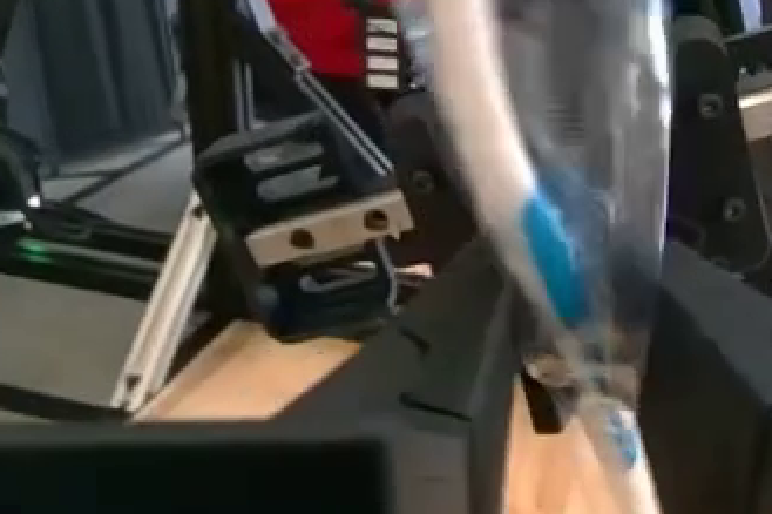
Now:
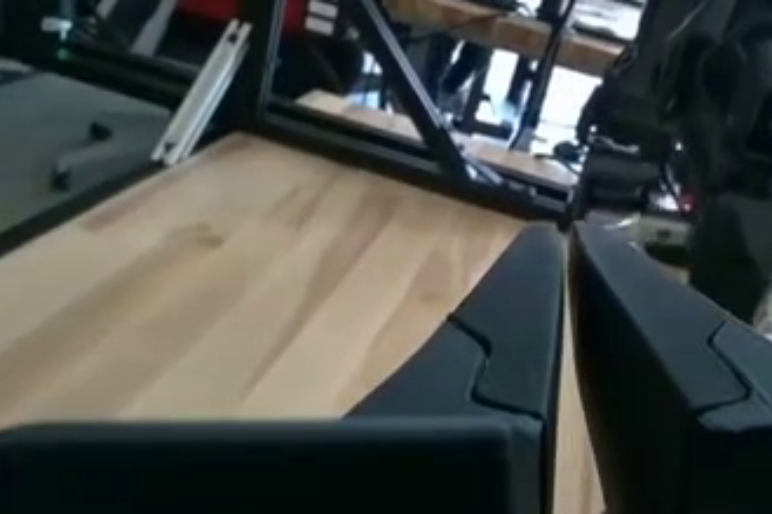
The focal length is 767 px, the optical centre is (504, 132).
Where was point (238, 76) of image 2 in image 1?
[214, 257]
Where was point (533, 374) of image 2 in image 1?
on the gripper
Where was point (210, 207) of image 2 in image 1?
hidden
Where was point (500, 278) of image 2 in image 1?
on the gripper
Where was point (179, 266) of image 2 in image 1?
out of view
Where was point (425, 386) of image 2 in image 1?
on the gripper
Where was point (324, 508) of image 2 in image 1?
on the gripper
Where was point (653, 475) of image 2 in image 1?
on the gripper
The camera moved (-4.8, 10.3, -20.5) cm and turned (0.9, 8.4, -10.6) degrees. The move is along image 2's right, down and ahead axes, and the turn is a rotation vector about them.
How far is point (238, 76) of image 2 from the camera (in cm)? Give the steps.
In image 1: (214, 257)
Lens distortion: small
Without the rotation = (214, 257) rotated by (-0.9, -8.4, 10.6) degrees = (55, 208)
Shift in x = 55 - 238 = -183 px
Pixels from centre = 55 - 504 = -449 px
Depth = (focal length * move right - pixels from centre * move ahead) / shift = (767 * (-4.8) - (-449) * (-20.5)) / (-183) = (-3681.6 - 9204.5) / (-183) = -12886.1 / (-183) = 70.4 cm
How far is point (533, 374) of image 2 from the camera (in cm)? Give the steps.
In image 1: it moves with the camera, so can't triangulate
Estimated depth: about 6.4 cm
